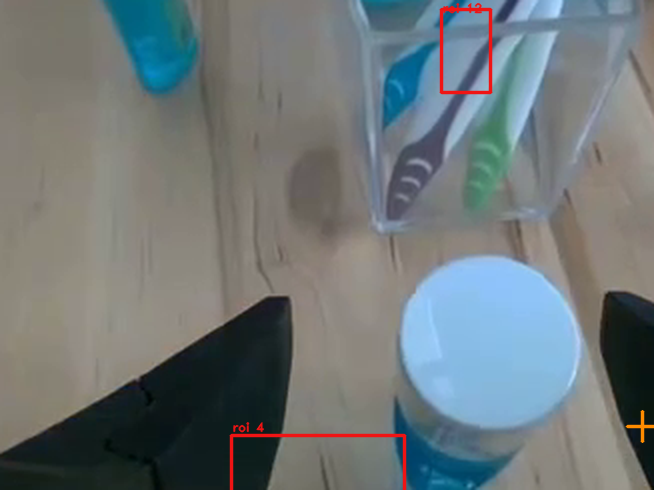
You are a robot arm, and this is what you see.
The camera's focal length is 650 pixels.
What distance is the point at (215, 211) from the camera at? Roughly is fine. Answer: Around 8 inches.
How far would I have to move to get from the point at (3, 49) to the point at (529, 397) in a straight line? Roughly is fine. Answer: About 9 inches, straight-line.
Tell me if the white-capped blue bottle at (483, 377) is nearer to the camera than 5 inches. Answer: yes
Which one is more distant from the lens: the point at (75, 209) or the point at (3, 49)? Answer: Looks like the point at (3, 49).
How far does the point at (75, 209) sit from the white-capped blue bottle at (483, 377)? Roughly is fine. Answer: Approximately 6 inches.
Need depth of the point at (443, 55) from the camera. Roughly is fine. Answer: It's roughly 5 inches from the lens.
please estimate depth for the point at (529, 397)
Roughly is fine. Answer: Roughly 3 inches.
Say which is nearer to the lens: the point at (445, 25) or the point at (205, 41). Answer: That would be the point at (445, 25).
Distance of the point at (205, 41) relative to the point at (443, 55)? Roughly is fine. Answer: Straight line: 4 inches.
